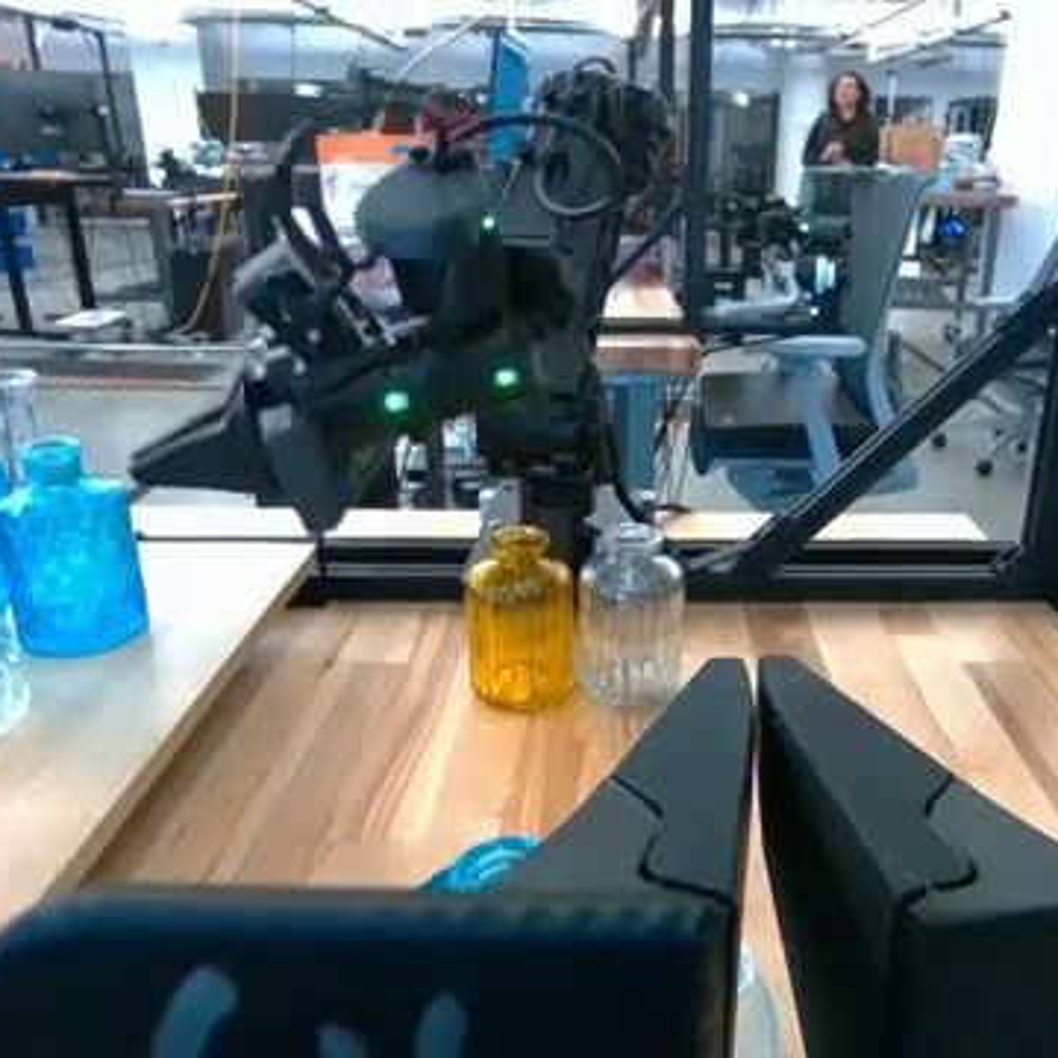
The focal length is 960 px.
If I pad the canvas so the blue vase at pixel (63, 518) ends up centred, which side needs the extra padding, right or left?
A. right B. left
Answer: B
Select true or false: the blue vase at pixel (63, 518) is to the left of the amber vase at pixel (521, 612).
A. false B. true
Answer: B
